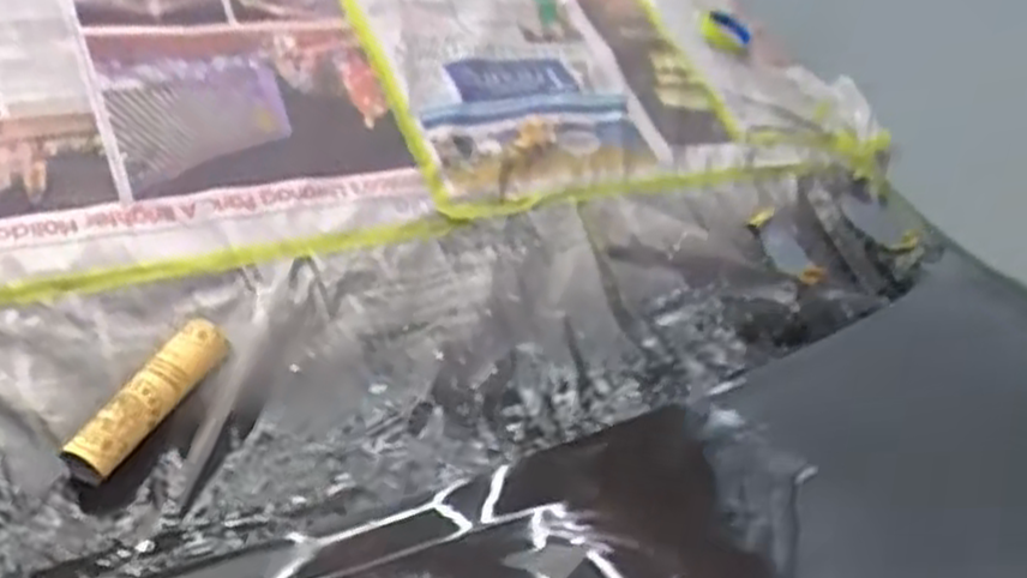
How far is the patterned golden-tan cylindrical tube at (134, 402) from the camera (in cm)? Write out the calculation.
Edge pixels: (218, 326), (71, 476)
True size ≈ 15.4 cm
Size in the image = √((218 − 71)² + (476 − 326)²) = 210 px
Focal length ≈ 960 px
Depth = focal length × true size ÷ size in the image = 960 × 15.4 ÷ 210 = 70.4 cm
